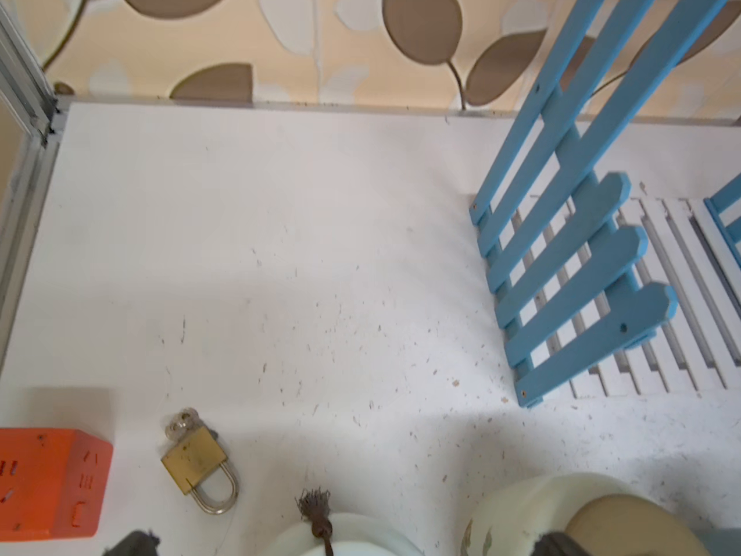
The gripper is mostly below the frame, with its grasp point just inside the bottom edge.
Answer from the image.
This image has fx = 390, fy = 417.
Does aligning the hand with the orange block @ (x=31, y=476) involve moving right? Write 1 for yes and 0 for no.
0
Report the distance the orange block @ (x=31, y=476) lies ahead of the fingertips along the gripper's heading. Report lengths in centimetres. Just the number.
10.4
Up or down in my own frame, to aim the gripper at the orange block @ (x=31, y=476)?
down
